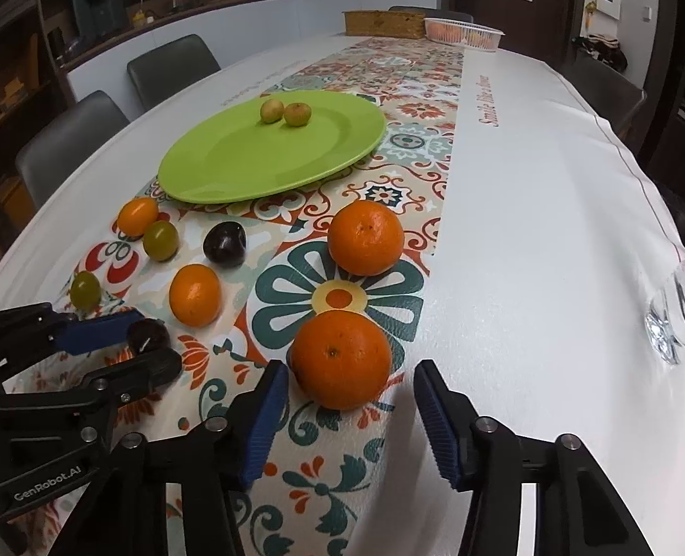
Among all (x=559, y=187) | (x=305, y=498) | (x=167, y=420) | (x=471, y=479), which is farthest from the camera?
(x=559, y=187)

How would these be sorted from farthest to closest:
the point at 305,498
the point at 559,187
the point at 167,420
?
1. the point at 559,187
2. the point at 167,420
3. the point at 305,498

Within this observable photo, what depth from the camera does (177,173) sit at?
231mm

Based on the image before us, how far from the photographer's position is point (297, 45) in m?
0.692

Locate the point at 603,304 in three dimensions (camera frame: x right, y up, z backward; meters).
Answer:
(0.170, -0.016, -0.142)

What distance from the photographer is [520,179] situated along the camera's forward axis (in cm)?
21.8

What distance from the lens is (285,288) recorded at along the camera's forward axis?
0.166m

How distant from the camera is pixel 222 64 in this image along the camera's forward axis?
1060 millimetres

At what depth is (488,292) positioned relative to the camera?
0.508 ft

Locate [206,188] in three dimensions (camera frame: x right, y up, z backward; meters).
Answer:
(-0.105, 0.069, -0.209)

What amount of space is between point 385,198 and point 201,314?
5.52 inches

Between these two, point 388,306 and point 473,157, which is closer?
point 388,306

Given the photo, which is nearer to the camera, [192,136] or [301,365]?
[301,365]

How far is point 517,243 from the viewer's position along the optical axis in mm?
175

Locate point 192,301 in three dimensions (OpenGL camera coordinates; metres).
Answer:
(-0.075, -0.011, -0.138)

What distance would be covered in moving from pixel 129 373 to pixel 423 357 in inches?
5.41

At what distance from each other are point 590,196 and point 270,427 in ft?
1.015

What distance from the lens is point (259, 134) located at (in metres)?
0.279

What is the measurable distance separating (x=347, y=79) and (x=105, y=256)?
0.409 metres

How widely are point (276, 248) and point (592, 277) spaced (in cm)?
21.4

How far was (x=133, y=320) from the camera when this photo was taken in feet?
0.461

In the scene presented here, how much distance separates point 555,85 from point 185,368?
819mm
